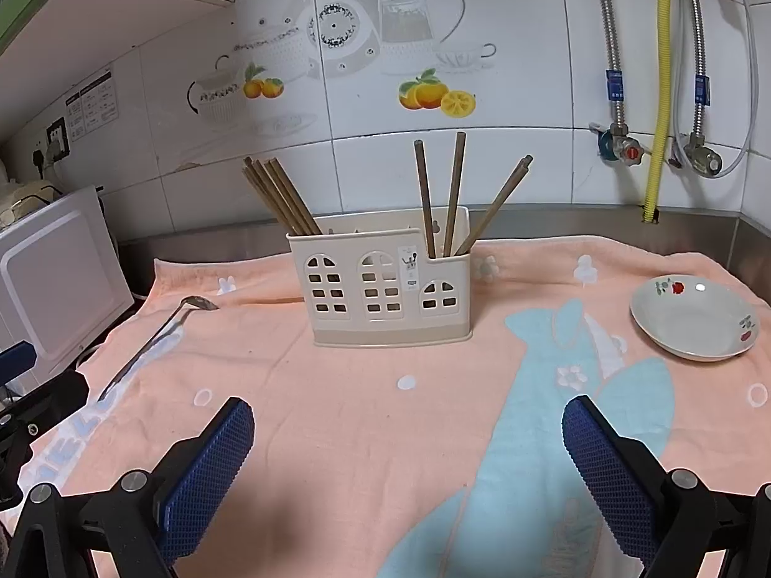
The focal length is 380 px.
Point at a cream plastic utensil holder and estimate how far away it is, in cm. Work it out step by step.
Pixel: (373, 289)
Endpoints: (301, 287), (469, 272)
Span in pixels = sqrt((469 - 301)^2 + (287 - 272)^2) = 169 px
Physical span: about 18.6 cm
Depth = focal length * physical span / span in pixels = 380 * 18.6 / 169 = 41.8 cm
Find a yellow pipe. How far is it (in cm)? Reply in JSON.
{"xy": [660, 124], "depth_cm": 39.6}
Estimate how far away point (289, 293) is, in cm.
54.7
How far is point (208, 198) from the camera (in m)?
0.558
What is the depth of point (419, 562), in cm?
21.9
